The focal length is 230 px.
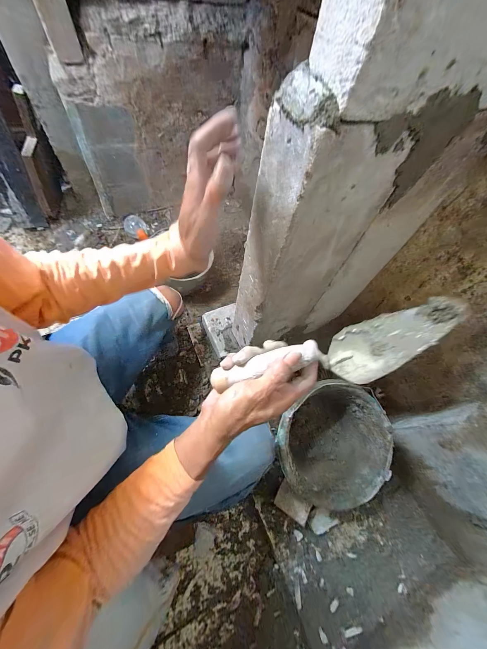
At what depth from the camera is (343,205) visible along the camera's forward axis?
339 mm

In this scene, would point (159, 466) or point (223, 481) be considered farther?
point (223, 481)

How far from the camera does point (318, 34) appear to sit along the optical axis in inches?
8.43

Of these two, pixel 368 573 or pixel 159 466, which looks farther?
pixel 368 573

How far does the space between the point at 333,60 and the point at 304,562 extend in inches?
35.94

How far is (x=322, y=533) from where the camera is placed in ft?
1.947

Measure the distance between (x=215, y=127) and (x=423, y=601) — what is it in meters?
0.994

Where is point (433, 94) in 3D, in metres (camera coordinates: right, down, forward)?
(0.200, -0.243, 0.248)

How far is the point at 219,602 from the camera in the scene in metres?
0.553

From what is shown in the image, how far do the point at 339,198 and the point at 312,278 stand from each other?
0.596ft

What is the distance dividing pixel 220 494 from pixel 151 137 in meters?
1.208

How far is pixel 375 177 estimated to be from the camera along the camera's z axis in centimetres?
32.4

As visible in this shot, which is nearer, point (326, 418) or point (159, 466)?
point (159, 466)

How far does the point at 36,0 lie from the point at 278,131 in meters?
0.932

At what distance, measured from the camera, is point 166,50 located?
0.751m

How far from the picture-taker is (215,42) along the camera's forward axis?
0.781 metres

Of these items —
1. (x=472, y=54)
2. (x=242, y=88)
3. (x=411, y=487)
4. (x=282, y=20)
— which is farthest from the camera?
(x=242, y=88)

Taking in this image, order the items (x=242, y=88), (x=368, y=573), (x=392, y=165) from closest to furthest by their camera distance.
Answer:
1. (x=392, y=165)
2. (x=368, y=573)
3. (x=242, y=88)

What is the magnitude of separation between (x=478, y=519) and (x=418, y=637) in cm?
26.8

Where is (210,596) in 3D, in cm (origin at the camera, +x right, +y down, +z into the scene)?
(-7.8, 64.6, 55.8)

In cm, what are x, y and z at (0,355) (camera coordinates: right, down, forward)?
(-25.0, 3.2, 24.1)

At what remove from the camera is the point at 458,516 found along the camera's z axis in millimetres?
562

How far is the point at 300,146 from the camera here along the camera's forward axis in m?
0.254
